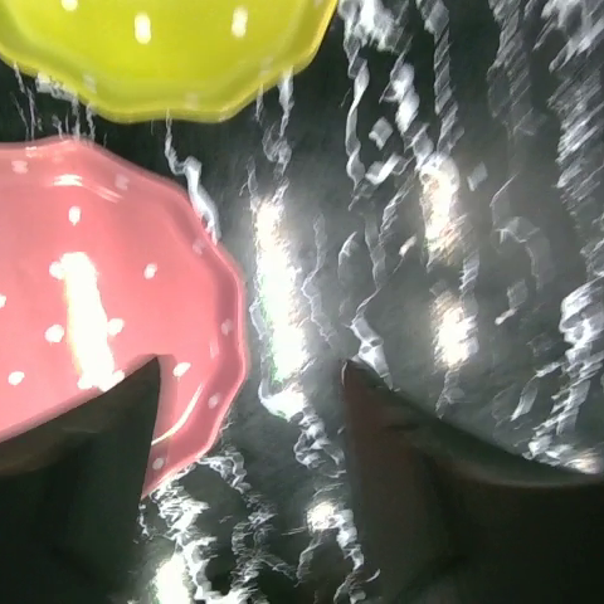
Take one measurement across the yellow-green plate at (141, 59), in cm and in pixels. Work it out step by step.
Physical size: about 14.0 cm
Edge pixels: (5, 61), (310, 61)
Apparent size = 310 - 5 = 305 px
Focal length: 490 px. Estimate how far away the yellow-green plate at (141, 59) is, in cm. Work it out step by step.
Depth = focal length * physical size / apparent size = 490 * 14.0 / 305 = 22.5 cm
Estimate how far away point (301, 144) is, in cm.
27.2
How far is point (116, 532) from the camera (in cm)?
9.5
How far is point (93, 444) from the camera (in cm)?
8.1
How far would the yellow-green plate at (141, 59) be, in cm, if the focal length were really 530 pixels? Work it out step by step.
Depth = focal length * physical size / apparent size = 530 * 14.0 / 305 = 24.3 cm
